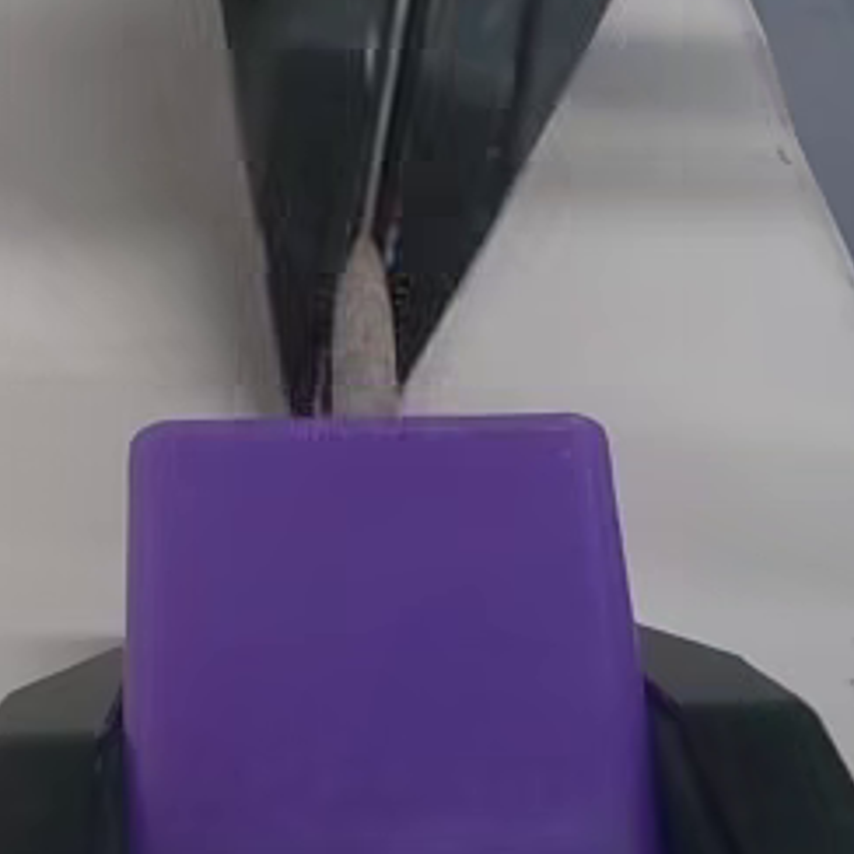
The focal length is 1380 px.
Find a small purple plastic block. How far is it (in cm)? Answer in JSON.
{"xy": [386, 694], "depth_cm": 7.6}
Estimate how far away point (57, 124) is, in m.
0.136
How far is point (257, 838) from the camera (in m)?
0.073
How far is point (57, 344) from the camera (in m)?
0.121
